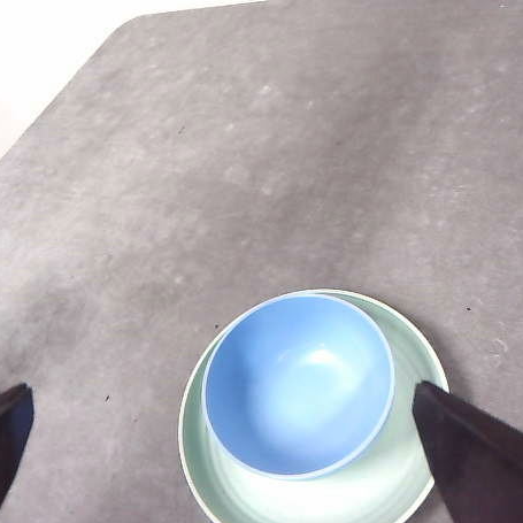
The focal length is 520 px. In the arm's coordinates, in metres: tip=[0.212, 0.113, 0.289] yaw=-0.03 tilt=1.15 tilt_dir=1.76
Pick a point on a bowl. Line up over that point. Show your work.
Bowl: pixel (297, 384)
Going straight down, the gripper lands: below the picture
Error right in the picture ≈ -0.053 m
Error up in the picture ≈ 0.147 m
Picture right, in the arm's axes = (cos(yaw), sin(yaw)) = (cos(-0.03), sin(-0.03)) = (1.000, -0.030)
Picture up, in the arm's axes = (-sin(yaw), cos(yaw)) = (0.030, 1.000)
Move = error right * picture right + error up * picture up = -0.053 * (1.000, -0.030) + 0.147 * (0.030, 1.000) = (-0.049, 0.149) m
New position = tip + move = (0.212, 0.113) + (-0.049, 0.149) = (0.163, 0.262) m
Length of the move = sqrt((-0.049)^2 + 0.149^2) = 0.157 m
Lined up to begin with (within 0.02 m)? 0.157 >= 0.02, so no
